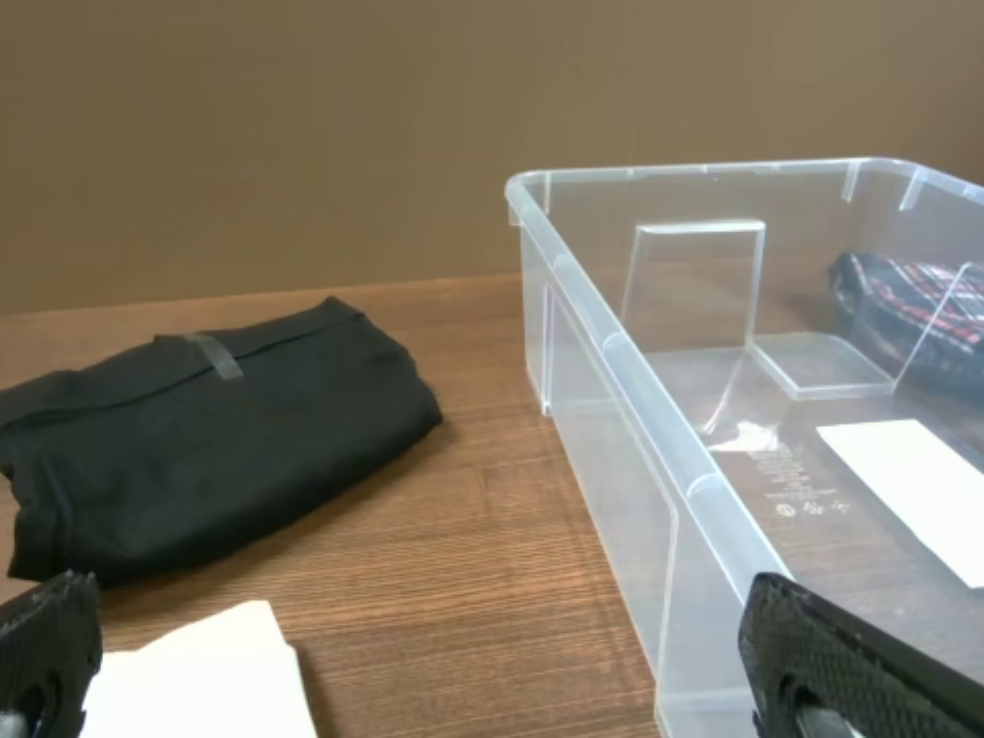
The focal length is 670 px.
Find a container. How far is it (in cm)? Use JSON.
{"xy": [773, 300], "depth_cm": 49.1}
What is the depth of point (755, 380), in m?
0.455
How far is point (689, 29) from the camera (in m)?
0.539
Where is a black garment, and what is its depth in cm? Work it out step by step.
Position in the image: (167, 460)
Edges: (12, 490), (426, 389)
Span in pixels = sqrt((426 - 12)^2 + (490 - 389)^2) = 426 px
Real span: about 22.1 cm
Depth = focal length * real span / span in pixels = 670 * 22.1 / 426 = 34.8 cm
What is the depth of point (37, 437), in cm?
33.3
